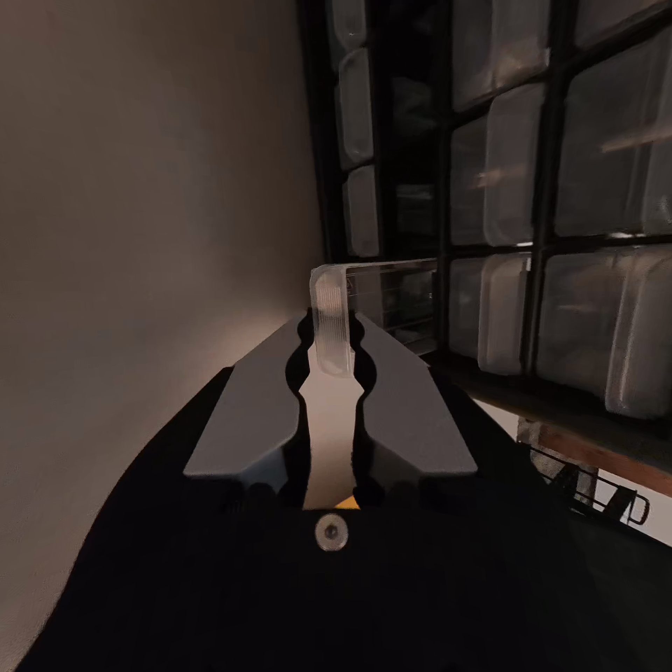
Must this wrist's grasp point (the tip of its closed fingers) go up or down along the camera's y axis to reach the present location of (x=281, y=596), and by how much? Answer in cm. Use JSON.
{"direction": "down", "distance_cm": 5.3}

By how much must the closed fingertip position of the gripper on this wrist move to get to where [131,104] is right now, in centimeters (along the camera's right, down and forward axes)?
(-11.0, -11.4, 0.1)

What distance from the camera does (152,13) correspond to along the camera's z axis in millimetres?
153

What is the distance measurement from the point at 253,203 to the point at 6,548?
9.85 inches

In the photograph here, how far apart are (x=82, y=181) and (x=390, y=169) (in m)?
0.170

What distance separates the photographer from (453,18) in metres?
0.122

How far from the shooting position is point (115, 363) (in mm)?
171

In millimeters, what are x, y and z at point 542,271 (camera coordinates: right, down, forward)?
(83, -26, 113)

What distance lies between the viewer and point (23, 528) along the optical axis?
160mm

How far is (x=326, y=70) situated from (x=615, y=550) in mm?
939

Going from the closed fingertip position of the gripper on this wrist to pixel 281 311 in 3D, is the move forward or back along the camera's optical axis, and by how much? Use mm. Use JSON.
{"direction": "forward", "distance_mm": 71}

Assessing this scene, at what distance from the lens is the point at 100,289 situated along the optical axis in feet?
0.528

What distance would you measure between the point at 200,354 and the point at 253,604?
177 millimetres

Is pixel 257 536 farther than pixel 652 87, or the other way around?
pixel 652 87

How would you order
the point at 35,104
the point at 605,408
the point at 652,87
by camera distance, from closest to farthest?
the point at 652,87, the point at 605,408, the point at 35,104

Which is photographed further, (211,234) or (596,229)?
(211,234)

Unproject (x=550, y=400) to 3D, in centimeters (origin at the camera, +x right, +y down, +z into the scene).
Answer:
(8.7, 2.6, 11.5)

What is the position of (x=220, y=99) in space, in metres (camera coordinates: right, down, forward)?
(-0.072, -0.148, 0.177)

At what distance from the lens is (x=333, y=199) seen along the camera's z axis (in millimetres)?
210

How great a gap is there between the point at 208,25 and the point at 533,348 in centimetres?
25.2

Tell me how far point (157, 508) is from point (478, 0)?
20.0 centimetres

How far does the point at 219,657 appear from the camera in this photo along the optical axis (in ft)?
0.124

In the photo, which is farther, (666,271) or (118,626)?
(666,271)

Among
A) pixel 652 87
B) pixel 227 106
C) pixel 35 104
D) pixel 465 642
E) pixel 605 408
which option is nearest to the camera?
pixel 465 642

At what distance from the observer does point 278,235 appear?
0.698 feet

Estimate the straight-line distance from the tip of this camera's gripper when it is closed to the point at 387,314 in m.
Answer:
0.036

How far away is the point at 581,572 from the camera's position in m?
0.048
